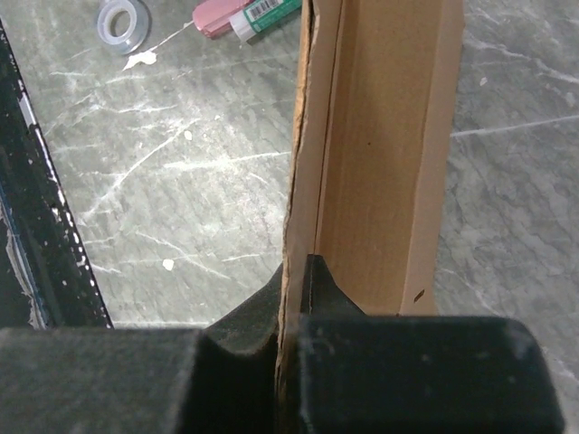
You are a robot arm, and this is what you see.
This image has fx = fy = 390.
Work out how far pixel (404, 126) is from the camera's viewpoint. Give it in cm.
18.5cm
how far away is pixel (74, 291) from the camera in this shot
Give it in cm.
36.0cm
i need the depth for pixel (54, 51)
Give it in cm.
37.7cm
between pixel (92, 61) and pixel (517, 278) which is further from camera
pixel (92, 61)
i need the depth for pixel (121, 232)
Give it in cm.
34.6cm
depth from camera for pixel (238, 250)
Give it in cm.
31.0cm
